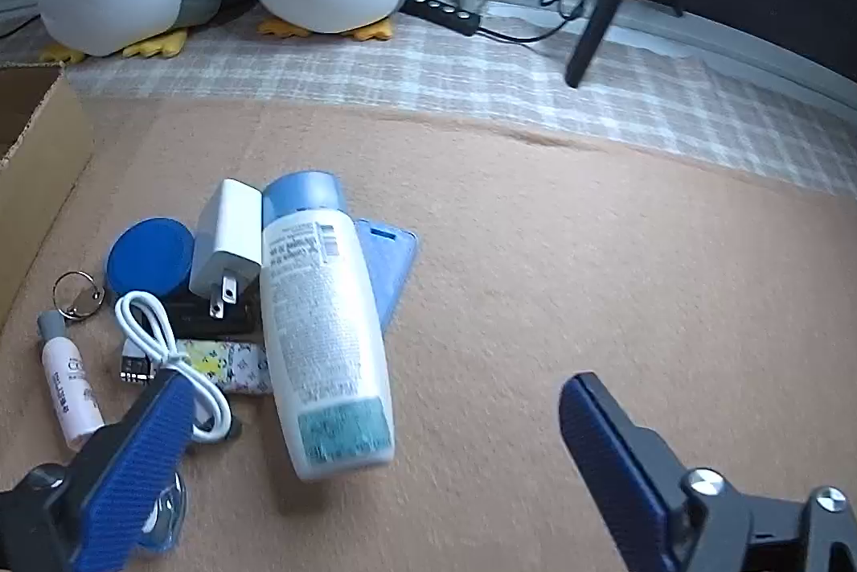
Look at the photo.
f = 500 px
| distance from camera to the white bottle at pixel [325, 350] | 18 centimetres. |
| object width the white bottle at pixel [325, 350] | 5 centimetres. |
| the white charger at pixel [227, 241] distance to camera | 21 centimetres. |
